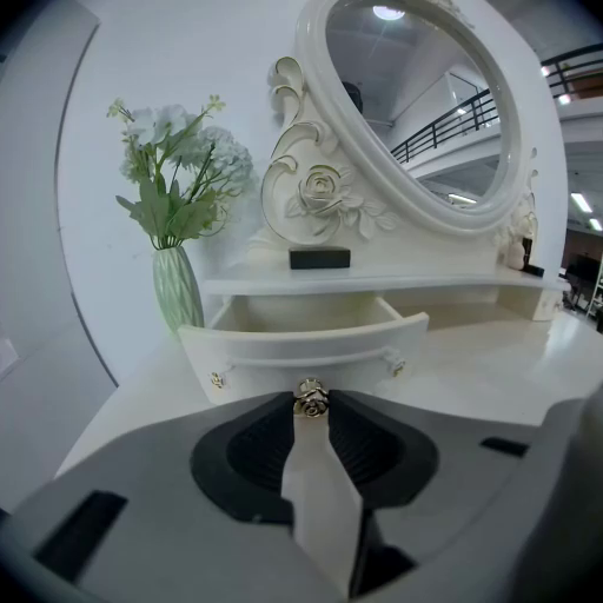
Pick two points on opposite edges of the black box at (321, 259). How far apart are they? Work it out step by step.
Actual span ≈ 6.2 cm
Edge pixels: (289, 259), (350, 259)
Span in the image = 350 − 289 = 61 px
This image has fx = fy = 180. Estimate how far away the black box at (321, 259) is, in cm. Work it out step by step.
Distance = focal length × actual span / span in the image = 180 × 6.2 / 61 = 18.3 cm
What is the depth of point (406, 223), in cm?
24.8
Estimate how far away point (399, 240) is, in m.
0.259
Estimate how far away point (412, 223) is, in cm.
24.7
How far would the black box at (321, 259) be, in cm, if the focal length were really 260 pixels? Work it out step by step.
Distance = focal length × actual span / span in the image = 260 × 6.2 / 61 = 26.4 cm
